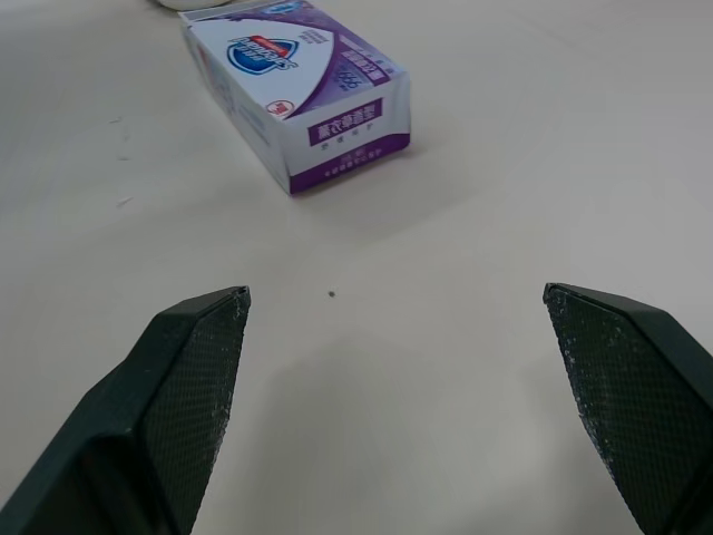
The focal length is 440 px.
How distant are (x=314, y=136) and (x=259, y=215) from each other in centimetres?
3.9

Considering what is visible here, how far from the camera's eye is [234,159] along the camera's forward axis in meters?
0.20

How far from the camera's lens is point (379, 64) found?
0.575 feet

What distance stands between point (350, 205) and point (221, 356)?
107mm

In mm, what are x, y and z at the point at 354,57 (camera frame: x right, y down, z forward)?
(-2, -88, 179)

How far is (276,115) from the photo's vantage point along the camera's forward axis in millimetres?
157

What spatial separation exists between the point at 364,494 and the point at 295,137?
12.1cm

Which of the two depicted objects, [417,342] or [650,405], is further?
[417,342]

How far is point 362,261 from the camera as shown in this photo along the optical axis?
6.21 inches

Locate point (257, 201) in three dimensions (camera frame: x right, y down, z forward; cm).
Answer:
(-4.3, -2.9, 18.2)

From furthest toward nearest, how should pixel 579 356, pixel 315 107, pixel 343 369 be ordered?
pixel 315 107 > pixel 343 369 > pixel 579 356

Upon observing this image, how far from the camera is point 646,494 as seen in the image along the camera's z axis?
68 mm

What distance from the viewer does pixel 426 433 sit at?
0.11m

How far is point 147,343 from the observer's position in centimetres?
6.8

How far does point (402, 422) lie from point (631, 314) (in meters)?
0.06

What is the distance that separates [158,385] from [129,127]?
202 millimetres

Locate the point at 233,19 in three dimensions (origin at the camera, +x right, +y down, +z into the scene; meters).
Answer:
(-0.059, -0.117, 0.202)

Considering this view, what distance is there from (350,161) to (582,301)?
0.396ft

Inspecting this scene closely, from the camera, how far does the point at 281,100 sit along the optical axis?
16.4 cm

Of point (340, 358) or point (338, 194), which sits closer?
point (340, 358)

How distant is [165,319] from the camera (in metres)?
0.07

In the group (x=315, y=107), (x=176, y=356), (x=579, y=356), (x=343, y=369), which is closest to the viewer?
(x=176, y=356)

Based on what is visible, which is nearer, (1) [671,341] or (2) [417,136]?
(1) [671,341]
